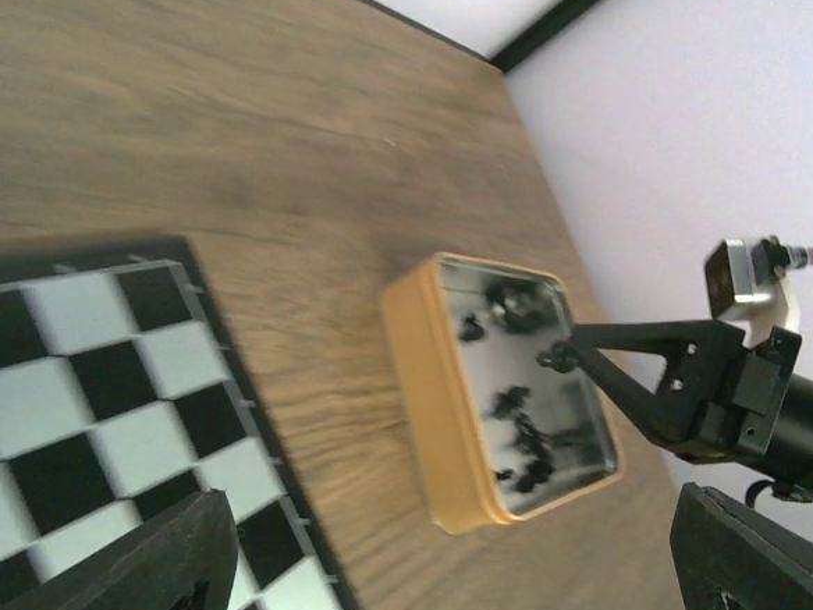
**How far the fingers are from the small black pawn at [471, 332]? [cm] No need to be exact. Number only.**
36

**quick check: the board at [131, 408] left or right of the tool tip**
left

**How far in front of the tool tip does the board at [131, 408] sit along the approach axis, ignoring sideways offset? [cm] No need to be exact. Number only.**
12

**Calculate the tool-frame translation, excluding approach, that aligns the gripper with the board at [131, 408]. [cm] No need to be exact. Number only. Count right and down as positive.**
-14, 6

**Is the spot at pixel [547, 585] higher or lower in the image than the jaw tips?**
lower

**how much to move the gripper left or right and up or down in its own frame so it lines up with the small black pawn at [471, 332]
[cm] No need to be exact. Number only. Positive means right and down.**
2, 13

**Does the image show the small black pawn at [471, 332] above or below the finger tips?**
above

